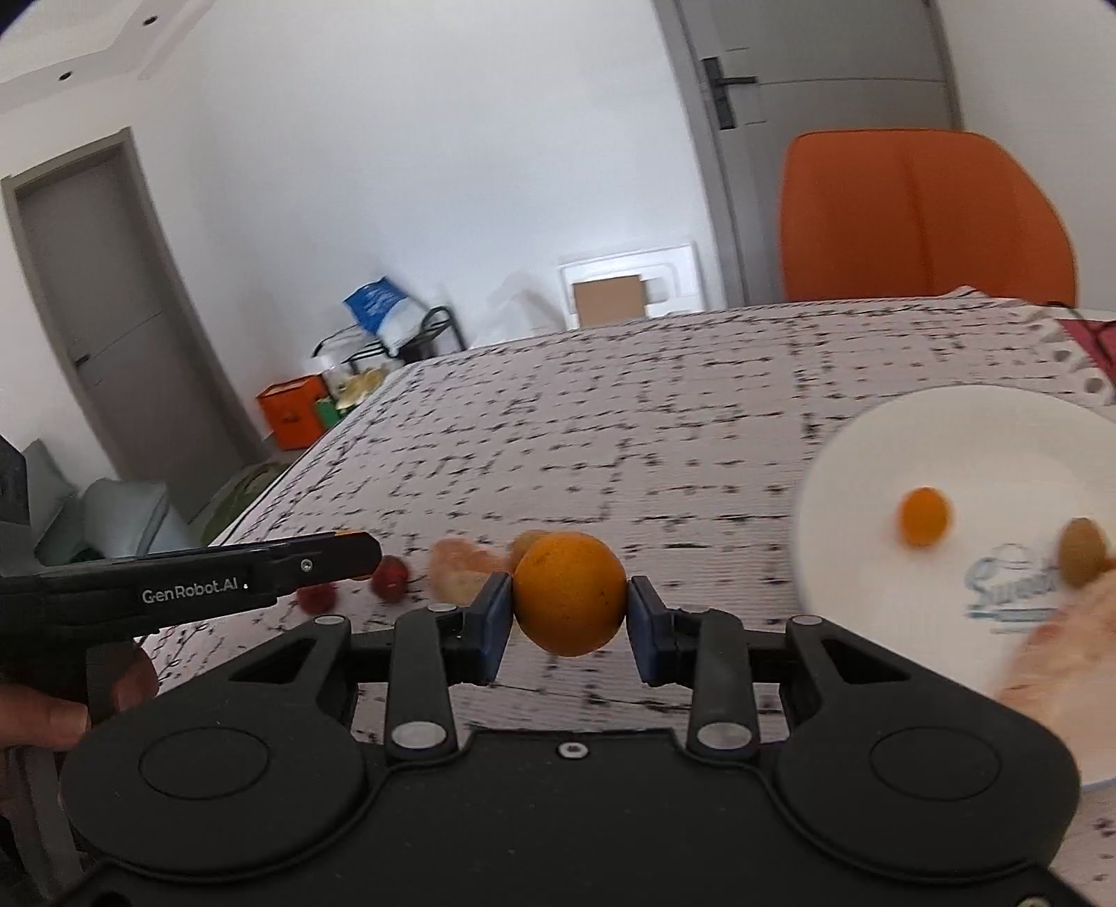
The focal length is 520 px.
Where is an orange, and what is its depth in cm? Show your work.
Pixel: (567, 584)
Opposite edges: (569, 532), (569, 656)
Size in the image = 656 - 532 = 124 px
Real size ~ 3.0 cm
Distance from the camera = focal length * real size / size in the image = 520 * 3.0 / 124 = 12.6 cm
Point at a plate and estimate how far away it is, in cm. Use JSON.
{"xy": [1020, 464], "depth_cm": 18.4}
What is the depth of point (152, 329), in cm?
189.0
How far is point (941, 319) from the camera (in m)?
0.340
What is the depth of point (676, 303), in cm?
163.9
